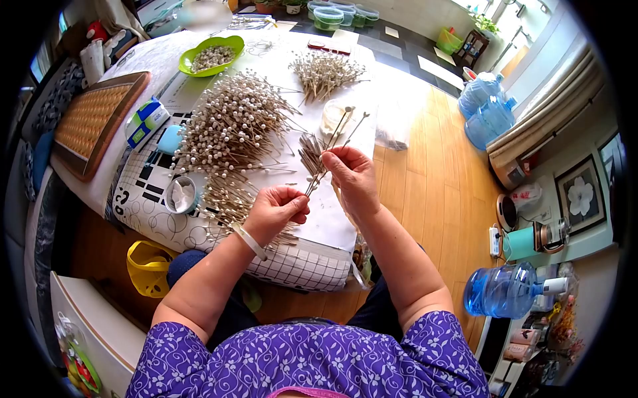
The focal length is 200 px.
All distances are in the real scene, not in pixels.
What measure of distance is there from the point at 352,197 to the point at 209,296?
26.2 cm

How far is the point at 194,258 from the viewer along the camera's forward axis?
317 mm

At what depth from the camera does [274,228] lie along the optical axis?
0.965 ft

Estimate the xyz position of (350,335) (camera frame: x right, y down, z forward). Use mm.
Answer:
(49, 192, 231)

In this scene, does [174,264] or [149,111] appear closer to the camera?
[174,264]

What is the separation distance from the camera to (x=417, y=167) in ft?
3.17

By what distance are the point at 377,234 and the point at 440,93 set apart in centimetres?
158.1

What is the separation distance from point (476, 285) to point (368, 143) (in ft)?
2.92

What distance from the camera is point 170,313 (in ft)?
0.69

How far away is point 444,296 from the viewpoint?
10.19 inches

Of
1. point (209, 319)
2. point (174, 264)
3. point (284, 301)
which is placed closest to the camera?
point (209, 319)

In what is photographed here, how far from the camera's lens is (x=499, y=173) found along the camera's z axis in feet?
3.11

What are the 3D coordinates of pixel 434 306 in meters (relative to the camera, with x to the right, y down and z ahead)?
(0.189, 0.176, 0.247)

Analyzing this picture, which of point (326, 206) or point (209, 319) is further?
point (326, 206)

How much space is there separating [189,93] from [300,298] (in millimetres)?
831

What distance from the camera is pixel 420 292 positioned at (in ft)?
0.89

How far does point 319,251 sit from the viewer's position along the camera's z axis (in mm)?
398

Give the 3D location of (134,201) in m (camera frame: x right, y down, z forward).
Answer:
(-0.470, 0.014, 0.375)

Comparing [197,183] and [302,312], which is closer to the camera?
[197,183]

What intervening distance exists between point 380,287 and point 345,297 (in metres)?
0.39

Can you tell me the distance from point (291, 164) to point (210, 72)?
0.43 metres

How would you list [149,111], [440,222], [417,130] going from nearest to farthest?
[149,111] → [440,222] → [417,130]

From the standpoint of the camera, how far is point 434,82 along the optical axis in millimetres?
1296
